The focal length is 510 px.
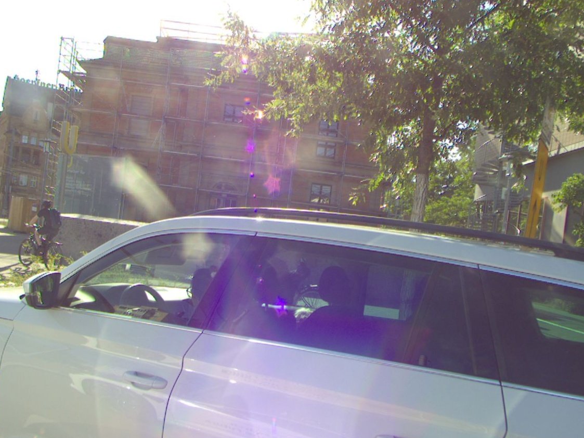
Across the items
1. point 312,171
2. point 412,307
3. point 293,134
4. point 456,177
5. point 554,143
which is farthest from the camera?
point 312,171

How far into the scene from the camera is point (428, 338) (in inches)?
120

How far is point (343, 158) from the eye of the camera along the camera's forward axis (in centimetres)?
3351

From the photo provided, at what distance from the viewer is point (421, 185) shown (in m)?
4.86

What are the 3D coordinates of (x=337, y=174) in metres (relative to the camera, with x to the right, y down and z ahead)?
(2.80, -2.64, 32.54)

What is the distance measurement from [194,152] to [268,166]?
4879 mm

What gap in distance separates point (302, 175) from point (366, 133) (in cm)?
2866

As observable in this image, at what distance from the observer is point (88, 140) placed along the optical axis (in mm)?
32968

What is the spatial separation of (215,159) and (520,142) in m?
28.5

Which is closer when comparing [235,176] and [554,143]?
[554,143]

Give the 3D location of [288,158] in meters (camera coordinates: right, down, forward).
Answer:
(-0.25, -3.69, 33.35)

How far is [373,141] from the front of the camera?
16.8 ft

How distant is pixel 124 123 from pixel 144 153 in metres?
2.33

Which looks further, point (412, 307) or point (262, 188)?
point (262, 188)

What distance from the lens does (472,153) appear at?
5717 mm

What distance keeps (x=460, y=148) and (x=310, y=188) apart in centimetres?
2863

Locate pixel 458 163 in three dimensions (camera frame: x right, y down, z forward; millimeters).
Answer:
(1711, -543, 5506)

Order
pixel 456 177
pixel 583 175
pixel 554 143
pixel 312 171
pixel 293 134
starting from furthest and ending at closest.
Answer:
pixel 312 171 > pixel 583 175 > pixel 293 134 > pixel 456 177 > pixel 554 143

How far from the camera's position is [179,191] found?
32330 mm

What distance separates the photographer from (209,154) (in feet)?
107

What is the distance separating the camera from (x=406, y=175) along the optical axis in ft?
18.4

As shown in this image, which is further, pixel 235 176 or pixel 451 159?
pixel 235 176

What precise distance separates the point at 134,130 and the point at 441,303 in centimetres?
3388
